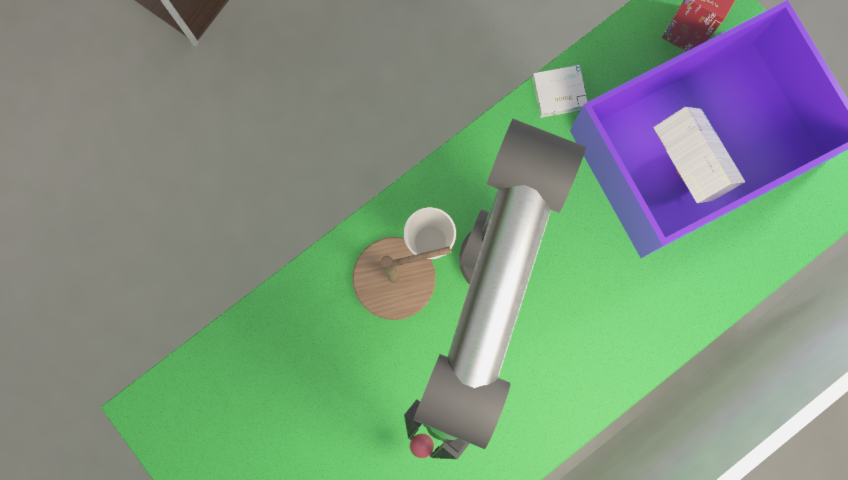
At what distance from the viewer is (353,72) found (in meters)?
2.411

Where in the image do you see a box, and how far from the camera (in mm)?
(559, 91), 1720 mm

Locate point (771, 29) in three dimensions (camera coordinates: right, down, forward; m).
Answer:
(0.597, -0.362, 1.668)

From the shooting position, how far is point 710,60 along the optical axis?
171.4 cm

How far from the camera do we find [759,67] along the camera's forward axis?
174.7 cm

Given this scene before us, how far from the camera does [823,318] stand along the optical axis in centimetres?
182.4

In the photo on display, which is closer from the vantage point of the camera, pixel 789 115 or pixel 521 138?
pixel 521 138

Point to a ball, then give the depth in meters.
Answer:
[421, 445], 1.550 meters

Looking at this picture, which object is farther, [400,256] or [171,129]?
[171,129]

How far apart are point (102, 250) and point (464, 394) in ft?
4.498

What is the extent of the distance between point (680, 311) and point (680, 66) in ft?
1.378

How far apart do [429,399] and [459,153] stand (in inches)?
22.98

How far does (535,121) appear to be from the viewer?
1741 millimetres

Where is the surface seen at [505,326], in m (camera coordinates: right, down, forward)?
(0.108, 0.115, 1.290)

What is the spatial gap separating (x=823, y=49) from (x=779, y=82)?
0.781 m

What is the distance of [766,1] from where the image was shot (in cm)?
242.2

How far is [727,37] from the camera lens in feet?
5.205

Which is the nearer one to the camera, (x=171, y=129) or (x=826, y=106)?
(x=826, y=106)

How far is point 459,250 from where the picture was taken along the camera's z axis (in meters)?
1.710
